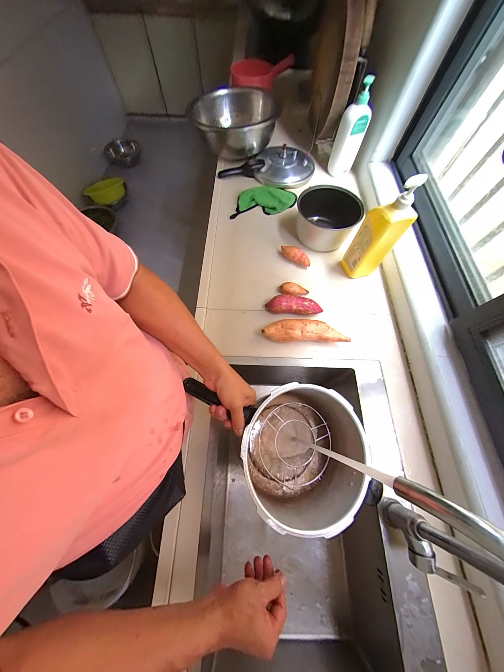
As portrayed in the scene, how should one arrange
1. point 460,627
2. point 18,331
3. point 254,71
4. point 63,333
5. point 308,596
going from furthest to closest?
point 254,71, point 308,596, point 460,627, point 63,333, point 18,331

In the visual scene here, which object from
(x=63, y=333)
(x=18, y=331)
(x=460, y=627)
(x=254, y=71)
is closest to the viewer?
(x=18, y=331)

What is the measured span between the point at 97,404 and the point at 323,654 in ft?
2.499

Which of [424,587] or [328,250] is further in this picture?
[328,250]

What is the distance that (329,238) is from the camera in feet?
2.214

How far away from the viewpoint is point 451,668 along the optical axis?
1.216ft

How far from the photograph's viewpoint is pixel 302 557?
581 mm

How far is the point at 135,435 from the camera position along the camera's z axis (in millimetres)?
272

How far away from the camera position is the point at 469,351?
19.88 inches

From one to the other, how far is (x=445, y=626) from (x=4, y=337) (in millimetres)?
769

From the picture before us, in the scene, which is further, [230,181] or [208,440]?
[230,181]

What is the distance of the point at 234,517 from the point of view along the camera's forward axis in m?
0.614

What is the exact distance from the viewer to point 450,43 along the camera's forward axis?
576 millimetres

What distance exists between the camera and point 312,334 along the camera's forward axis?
0.573 meters

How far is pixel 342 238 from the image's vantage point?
2.157 ft

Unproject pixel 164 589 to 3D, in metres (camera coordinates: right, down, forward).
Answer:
(-0.162, 0.470, 0.402)

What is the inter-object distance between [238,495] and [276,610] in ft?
1.052

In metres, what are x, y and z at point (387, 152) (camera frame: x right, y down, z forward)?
(0.530, -0.718, 0.847)

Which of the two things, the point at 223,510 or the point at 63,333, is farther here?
the point at 223,510

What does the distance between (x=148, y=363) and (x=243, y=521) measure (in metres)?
0.578

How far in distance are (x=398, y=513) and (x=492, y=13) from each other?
3.703ft

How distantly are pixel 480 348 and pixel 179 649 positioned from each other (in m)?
0.728

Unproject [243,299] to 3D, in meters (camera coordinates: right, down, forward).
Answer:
(-0.027, -0.116, 0.682)
